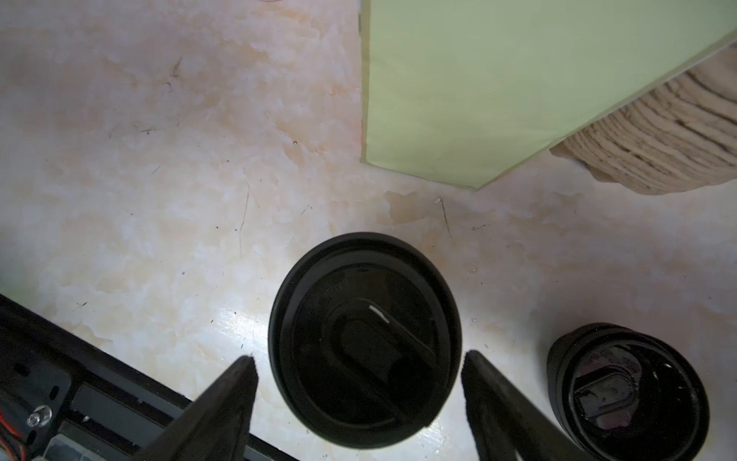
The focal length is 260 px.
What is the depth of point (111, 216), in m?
0.24
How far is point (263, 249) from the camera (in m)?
0.24
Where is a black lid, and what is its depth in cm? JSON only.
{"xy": [351, 399], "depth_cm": 10.5}
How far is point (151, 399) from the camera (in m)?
0.22
